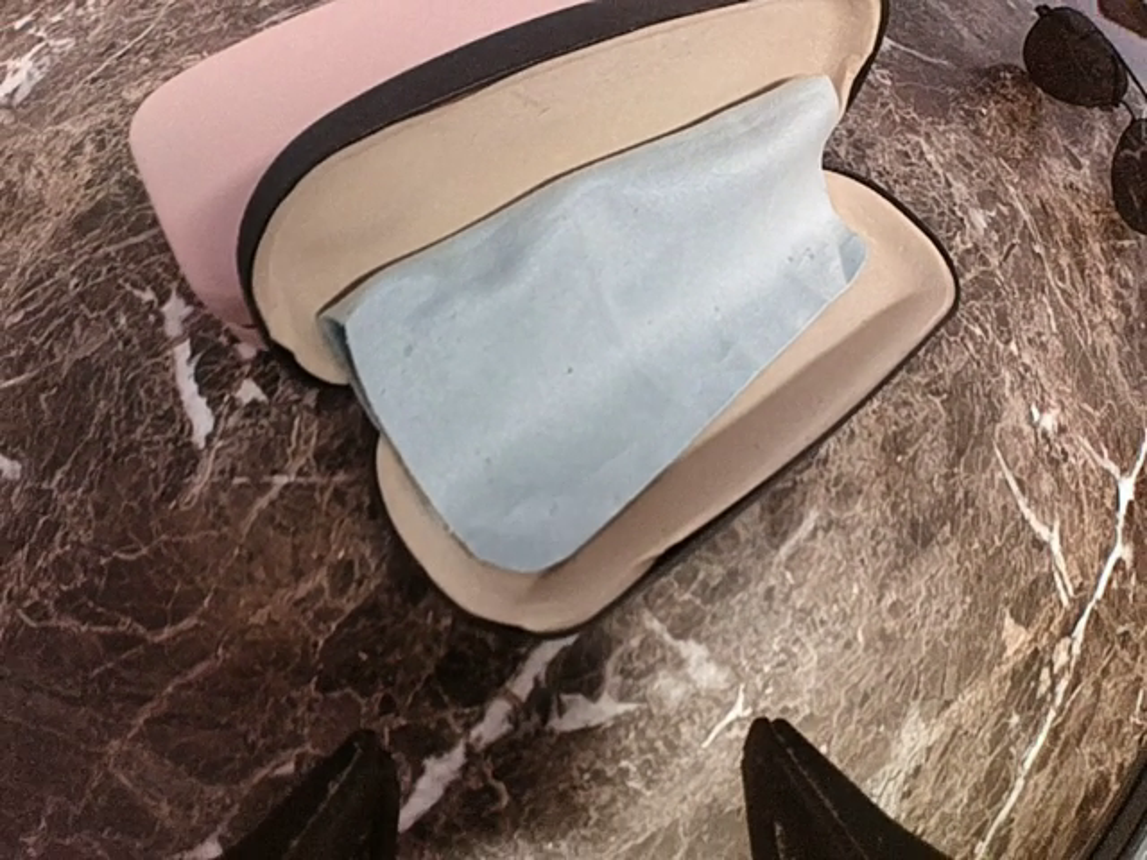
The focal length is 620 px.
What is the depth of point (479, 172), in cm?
10.1
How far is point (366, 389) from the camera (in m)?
0.104
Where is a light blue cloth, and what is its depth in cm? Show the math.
Position in the image: (540, 359)
Endpoints: (562, 177), (695, 437)
Size in the image = sqrt((695 - 562)**2 + (437 - 177)**2) = 292 px
True size ~ 6.2 cm
Distance from the camera = focal length * true size / size in the image = 620 * 6.2 / 292 = 13.2 cm
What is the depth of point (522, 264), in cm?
11.4
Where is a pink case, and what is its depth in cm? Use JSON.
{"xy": [212, 126], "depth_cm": 10.6}
